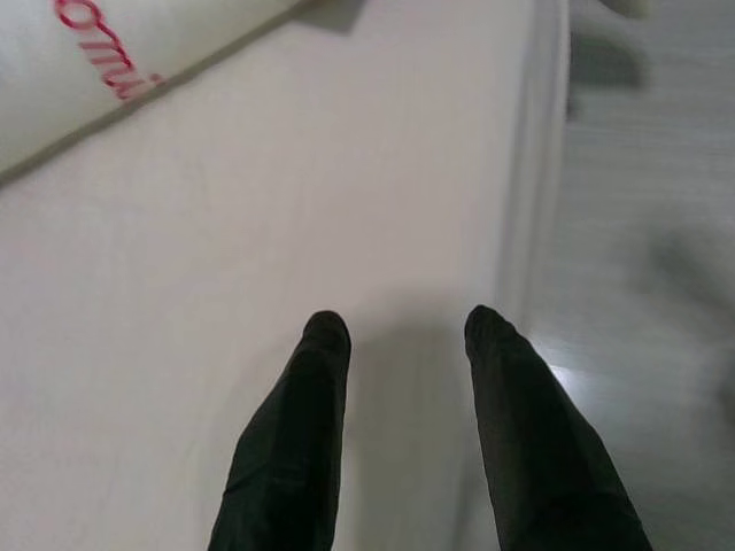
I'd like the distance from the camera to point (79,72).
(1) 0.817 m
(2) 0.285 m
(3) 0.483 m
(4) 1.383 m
(2) 0.285 m
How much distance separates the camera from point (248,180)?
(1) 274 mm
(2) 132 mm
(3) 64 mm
(1) 274 mm
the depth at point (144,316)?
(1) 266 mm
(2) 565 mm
(1) 266 mm
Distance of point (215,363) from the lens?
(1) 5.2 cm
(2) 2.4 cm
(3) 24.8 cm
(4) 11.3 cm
(3) 24.8 cm
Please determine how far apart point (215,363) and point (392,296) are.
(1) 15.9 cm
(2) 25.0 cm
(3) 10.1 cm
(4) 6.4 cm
(3) 10.1 cm
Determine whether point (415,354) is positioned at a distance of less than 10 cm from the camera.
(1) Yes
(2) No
(2) No
